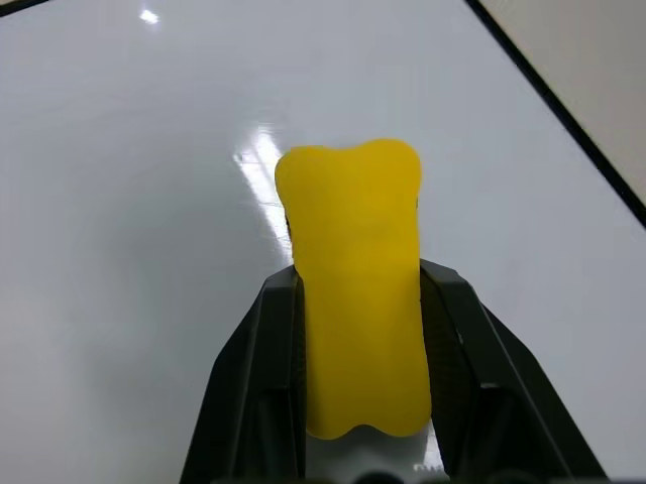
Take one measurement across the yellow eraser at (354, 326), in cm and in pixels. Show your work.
Real span ≈ 6.2 cm
Endpoints: (347, 150), (359, 425)
Span in the image = √((359 - 347)² + (425 - 150)²) = 275 px
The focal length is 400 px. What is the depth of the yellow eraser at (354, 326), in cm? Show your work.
Distance = focal length · real span / span in the image = 400 · 6.2 / 275 = 9.0 cm
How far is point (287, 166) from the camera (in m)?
0.096
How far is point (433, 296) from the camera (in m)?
0.080
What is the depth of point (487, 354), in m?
0.065
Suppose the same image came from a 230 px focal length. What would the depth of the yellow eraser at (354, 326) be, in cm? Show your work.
Distance = focal length · real span / span in the image = 230 · 6.2 / 275 = 5.2 cm
